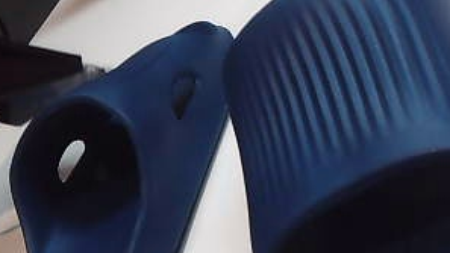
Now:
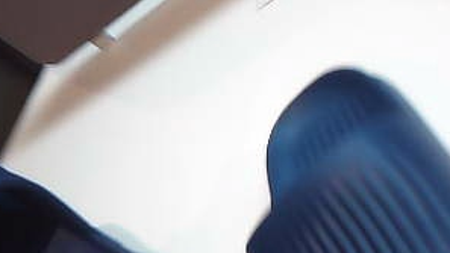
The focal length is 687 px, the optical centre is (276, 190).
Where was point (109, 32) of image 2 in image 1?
out of view
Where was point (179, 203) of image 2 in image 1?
hidden
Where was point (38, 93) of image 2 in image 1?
out of view
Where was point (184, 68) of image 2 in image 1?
out of view
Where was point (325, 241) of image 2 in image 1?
[288, 59]
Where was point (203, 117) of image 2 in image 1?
out of view
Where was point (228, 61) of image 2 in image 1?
out of view
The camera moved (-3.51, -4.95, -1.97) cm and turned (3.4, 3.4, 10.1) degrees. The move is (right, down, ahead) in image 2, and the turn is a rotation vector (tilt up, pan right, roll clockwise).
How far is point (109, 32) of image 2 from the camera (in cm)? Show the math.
In image 1: out of view, so can't triangulate
Estimated depth ≈ 90.8 cm
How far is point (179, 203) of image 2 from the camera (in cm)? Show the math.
In image 1: hidden, so can't triangulate
Estimated depth ≈ 52.3 cm
